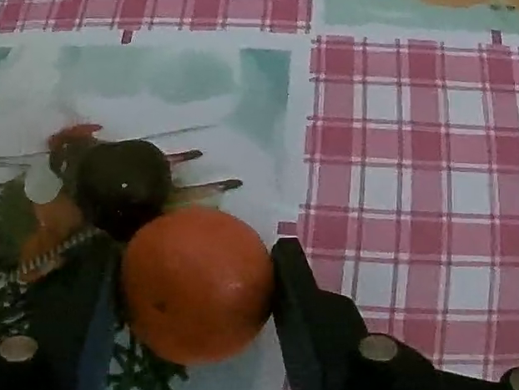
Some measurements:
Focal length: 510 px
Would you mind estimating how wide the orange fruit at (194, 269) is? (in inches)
1.3 inches

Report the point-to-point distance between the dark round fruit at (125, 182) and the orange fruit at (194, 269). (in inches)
1.4 inches

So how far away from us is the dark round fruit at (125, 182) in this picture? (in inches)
5.1 inches

